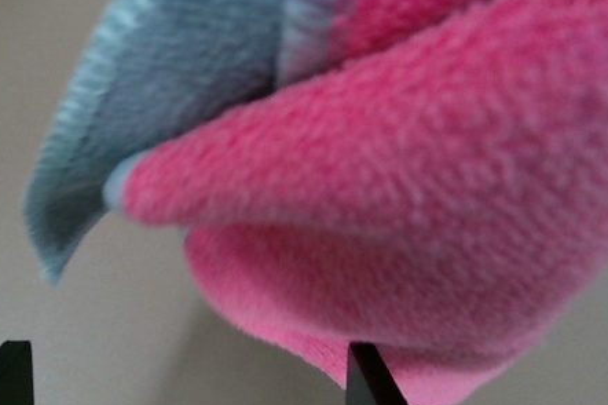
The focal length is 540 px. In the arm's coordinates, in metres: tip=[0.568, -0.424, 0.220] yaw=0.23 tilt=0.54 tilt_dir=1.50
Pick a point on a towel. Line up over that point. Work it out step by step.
Towel: at (409, 174)
Where the gripper would land: (157, 378)
Offset right in the picture ≈ 0.022 m
Offset up in the picture ≈ 0.019 m
Picture right, in the arm's axes = (cos(yaw), sin(yaw)) = (cos(0.23), sin(0.23)) = (0.974, 0.228)
Picture up, in the arm's axes = (-sin(yaw), cos(yaw)) = (-0.228, 0.974)
Move = offset right × picture right + offset up × picture up = 0.022 × (0.974, 0.228) + 0.019 × (-0.228, 0.974) = (0.017, 0.024) m
New position = tip + move = (0.568, -0.424) + (0.017, 0.024) = (0.585, -0.400) m
Length of the move = √(0.017² + 0.024²) = 0.029 m
Lined up before moving (within 0.02 m)? 0.029 ≥ 0.02, so no
